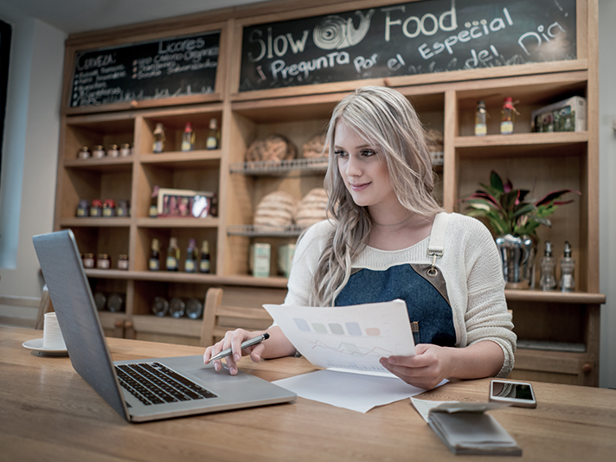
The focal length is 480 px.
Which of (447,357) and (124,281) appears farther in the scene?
(124,281)

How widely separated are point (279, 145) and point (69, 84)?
1.57m

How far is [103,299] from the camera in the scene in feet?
10.2

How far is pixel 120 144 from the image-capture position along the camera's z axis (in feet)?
11.0

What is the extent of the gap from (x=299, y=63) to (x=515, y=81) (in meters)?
1.10

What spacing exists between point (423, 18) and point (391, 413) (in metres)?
2.20

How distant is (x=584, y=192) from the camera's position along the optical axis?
222cm

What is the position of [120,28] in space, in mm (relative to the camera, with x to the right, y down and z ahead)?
(-1186, -1279, 3036)

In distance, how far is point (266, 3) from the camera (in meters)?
2.70

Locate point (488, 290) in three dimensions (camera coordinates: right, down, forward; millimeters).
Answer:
(423, 139, 1132)

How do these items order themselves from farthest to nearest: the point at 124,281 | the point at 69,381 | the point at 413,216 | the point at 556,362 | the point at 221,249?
the point at 124,281, the point at 221,249, the point at 556,362, the point at 413,216, the point at 69,381

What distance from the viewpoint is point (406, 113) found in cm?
123

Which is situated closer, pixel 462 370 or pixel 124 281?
pixel 462 370

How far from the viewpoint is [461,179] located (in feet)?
8.40

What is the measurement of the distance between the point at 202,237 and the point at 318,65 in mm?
1286

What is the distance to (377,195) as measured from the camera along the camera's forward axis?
49.0 inches

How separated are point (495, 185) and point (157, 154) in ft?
6.21

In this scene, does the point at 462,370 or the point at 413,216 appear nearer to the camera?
the point at 462,370

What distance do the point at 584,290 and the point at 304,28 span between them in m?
1.93

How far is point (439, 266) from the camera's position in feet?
3.84

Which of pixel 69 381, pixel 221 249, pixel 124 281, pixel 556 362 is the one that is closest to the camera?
pixel 69 381

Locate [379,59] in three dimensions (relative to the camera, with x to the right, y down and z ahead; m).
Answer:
(0.36, -0.87, 2.45)

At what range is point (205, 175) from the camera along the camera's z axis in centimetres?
312
